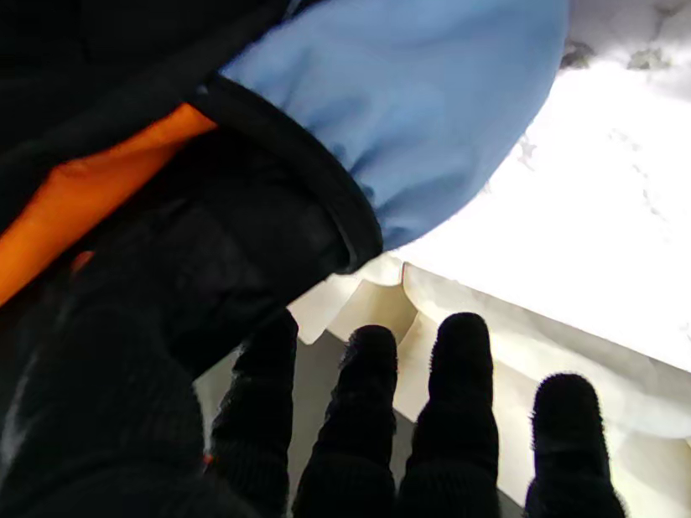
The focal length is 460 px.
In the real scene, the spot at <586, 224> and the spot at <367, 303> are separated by 0.519 m, point to point.
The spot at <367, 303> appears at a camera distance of 0.768 m.
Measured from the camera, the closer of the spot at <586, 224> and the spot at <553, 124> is the spot at <553, 124>.
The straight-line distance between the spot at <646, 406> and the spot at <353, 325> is 0.404 m.
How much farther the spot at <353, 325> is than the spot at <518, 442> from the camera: 0.178 m.
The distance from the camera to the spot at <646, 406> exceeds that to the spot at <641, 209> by 0.295 m.
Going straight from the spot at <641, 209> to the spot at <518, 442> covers 0.435 m.
